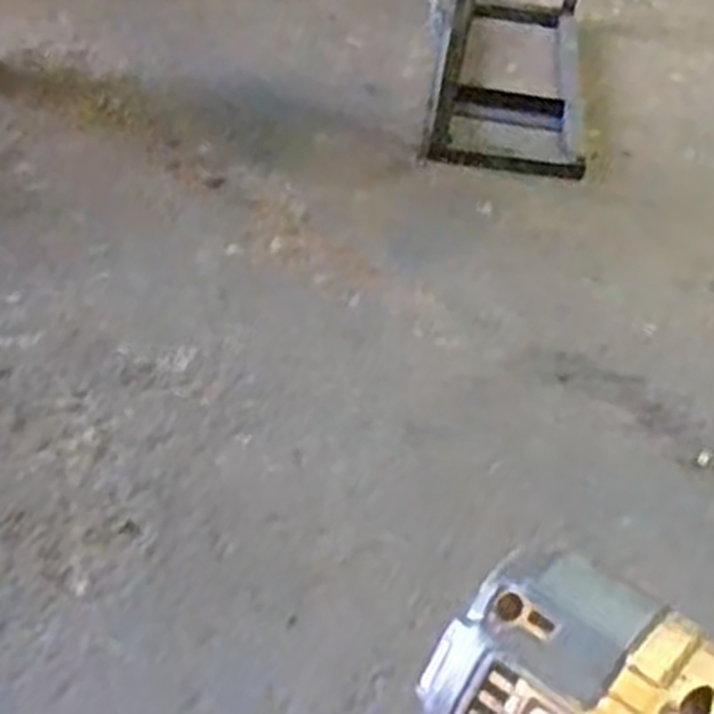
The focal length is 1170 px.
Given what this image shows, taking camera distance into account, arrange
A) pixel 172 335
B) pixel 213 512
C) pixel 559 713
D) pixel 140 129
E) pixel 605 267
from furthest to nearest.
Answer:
pixel 140 129, pixel 605 267, pixel 172 335, pixel 213 512, pixel 559 713

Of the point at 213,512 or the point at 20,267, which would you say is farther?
the point at 20,267

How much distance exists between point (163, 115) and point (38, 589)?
89.5 centimetres

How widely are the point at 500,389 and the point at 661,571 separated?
28.1 cm

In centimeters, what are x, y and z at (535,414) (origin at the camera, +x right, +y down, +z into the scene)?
(19.8, 6.2, 132.6)

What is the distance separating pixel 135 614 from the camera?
1069 millimetres

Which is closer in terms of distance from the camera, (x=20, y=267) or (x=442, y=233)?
(x=20, y=267)

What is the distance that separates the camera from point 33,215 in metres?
1.504

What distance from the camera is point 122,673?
1.019 meters

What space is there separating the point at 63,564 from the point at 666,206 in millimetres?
1003

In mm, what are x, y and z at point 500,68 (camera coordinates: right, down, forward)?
(251, -508, 2040)

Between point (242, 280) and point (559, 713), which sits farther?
point (242, 280)

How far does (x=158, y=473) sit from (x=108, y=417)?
10.2 centimetres

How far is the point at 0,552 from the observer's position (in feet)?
3.595

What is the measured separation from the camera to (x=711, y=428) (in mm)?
1343

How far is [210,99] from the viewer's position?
182.7 centimetres

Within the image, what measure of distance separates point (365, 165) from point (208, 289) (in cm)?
39.0

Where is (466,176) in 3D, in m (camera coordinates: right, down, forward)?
(0.158, -0.264, 1.695)

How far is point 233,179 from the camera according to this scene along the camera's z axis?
1636mm

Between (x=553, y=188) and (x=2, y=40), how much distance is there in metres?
0.947

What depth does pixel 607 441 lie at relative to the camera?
130.4cm

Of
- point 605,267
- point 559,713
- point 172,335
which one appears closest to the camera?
point 559,713

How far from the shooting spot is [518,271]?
1.535m
